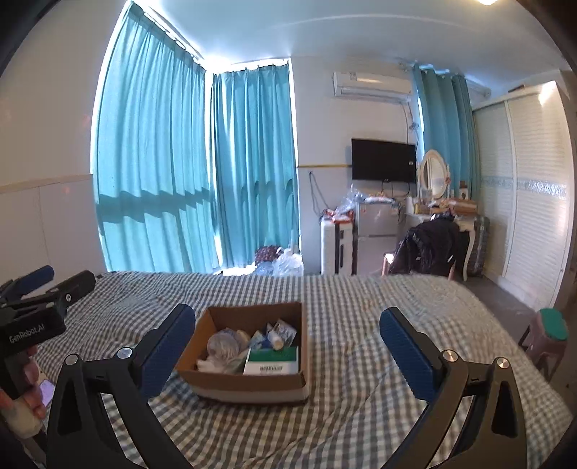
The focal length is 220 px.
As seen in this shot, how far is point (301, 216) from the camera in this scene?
7.631 ft

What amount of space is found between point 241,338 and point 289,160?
213.9 cm

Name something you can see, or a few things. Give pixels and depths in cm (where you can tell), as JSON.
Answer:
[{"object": "clear plastic bottle", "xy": [221, 343]}, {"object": "green-and-white carton", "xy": [272, 362], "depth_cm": 33.5}, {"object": "dark jacket", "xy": [429, 248], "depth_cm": 114.2}, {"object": "white tube", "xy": [276, 337], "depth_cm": 37.2}, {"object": "grey checked sheet", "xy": [360, 324], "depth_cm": 51.3}, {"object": "stool", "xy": [550, 339]}]

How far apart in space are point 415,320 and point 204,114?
8.344 feet

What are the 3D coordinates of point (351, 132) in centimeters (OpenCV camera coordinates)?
(65.1, -112.6, 203.5)

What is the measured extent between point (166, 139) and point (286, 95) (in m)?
1.420

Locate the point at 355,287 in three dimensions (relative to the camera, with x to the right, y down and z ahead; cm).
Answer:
(21.4, 14.3, 67.4)

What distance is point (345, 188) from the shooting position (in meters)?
2.186

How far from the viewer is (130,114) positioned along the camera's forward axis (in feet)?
3.139

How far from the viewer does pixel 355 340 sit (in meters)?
0.463

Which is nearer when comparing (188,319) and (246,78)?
(188,319)

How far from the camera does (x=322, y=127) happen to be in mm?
2065

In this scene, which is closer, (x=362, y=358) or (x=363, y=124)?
(x=362, y=358)

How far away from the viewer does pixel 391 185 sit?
6.939 ft

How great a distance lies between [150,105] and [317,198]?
5.833ft

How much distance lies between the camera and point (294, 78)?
6.395 feet

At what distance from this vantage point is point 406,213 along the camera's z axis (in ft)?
6.692

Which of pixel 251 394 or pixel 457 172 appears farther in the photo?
pixel 457 172
